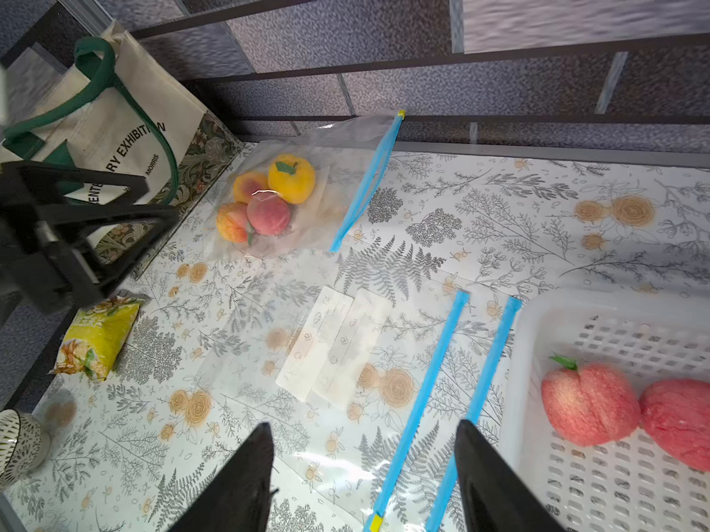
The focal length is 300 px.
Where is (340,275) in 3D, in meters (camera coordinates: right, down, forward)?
(-0.021, 0.013, 0.440)

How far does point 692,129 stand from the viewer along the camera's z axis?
35.2 centimetres

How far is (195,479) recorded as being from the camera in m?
0.387

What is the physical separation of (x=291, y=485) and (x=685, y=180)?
558mm

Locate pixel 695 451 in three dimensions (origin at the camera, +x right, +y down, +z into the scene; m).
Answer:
(0.243, 0.124, 0.207)

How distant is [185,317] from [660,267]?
64.9 centimetres

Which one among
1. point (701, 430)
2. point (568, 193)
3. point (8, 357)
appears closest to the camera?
point (701, 430)

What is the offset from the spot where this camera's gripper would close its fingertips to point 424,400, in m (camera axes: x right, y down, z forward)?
(0.075, 0.090, 0.237)

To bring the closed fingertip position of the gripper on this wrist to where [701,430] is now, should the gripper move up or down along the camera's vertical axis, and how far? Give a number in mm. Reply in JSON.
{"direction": "down", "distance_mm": 58}

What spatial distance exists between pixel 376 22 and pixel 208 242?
43.9 centimetres

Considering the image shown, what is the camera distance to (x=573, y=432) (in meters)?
0.235

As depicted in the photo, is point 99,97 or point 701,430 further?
point 99,97

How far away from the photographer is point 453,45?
384 millimetres

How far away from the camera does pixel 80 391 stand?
524 mm

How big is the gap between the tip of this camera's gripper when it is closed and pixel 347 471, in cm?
28.6

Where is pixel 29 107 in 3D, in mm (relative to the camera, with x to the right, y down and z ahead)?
(-553, -250, 517)

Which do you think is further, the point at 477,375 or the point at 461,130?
the point at 461,130

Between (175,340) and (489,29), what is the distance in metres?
0.610

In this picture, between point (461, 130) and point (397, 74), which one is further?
point (461, 130)

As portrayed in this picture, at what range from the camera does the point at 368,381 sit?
1.189 ft

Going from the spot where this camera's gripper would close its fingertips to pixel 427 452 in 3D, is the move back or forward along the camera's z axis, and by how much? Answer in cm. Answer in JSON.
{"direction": "forward", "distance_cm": 21.6}

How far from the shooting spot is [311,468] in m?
0.344

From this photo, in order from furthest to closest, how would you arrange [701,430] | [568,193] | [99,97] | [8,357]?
[8,357], [99,97], [568,193], [701,430]

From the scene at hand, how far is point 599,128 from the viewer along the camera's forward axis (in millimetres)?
396

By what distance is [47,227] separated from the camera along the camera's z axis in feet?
0.665

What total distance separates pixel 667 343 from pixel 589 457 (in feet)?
0.385

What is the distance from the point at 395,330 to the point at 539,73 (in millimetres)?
352
